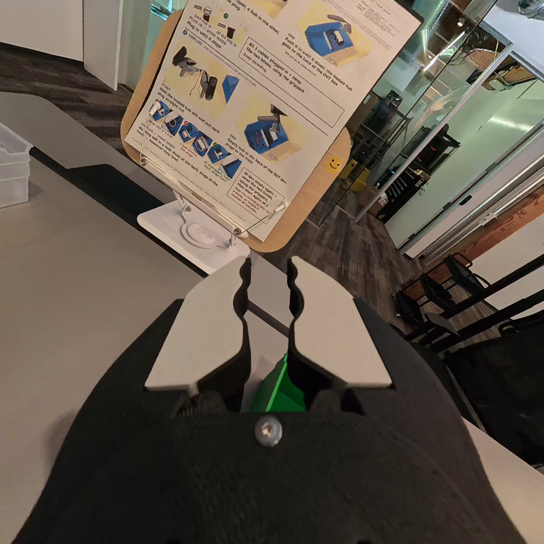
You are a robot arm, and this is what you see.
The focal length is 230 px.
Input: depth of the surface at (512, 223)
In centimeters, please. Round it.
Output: 212 cm
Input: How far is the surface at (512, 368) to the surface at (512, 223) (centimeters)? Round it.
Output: 180 cm
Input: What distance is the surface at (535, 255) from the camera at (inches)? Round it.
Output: 147 in
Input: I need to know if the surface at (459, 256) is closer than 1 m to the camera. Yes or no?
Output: No
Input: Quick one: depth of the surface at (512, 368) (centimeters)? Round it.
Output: 105 cm
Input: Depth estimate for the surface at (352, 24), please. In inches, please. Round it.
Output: 13 in
